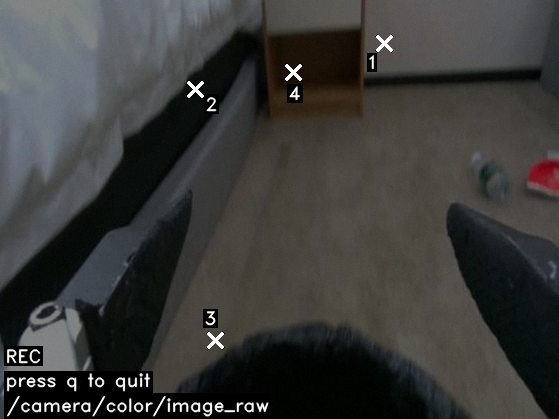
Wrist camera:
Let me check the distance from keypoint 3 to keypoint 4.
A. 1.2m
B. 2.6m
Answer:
A
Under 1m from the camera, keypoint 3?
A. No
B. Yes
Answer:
B
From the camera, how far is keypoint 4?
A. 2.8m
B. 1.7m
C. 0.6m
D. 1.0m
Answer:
B
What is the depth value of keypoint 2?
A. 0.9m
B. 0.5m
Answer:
A
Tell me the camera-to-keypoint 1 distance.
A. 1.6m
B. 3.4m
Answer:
A
